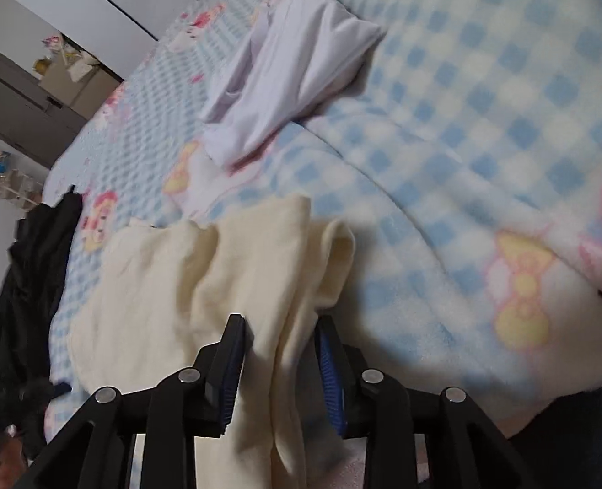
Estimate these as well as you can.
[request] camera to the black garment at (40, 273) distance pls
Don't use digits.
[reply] Forty-four centimetres.
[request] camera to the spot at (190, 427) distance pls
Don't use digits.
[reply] Six centimetres.
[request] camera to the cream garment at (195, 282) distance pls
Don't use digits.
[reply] Fourteen centimetres.
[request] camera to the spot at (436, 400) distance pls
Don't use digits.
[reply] Seven centimetres.
